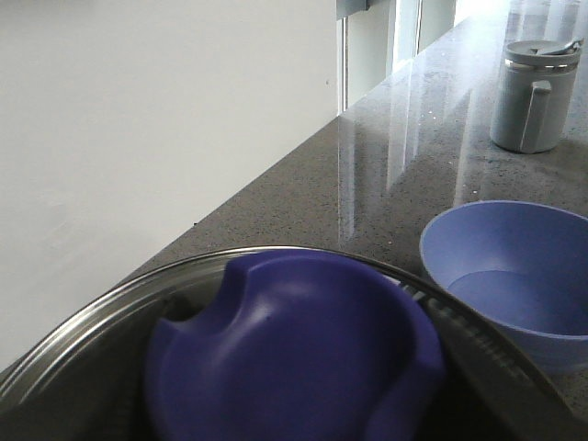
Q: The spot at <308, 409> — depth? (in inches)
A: 3.8 in.
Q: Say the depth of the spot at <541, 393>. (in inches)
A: 2.9 in.
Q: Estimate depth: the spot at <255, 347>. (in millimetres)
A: 105 mm.
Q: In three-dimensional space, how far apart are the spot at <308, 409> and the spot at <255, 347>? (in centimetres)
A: 1.8 cm.
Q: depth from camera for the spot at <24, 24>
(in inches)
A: 11.6 in.
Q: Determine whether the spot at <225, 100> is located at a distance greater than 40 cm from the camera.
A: Yes.
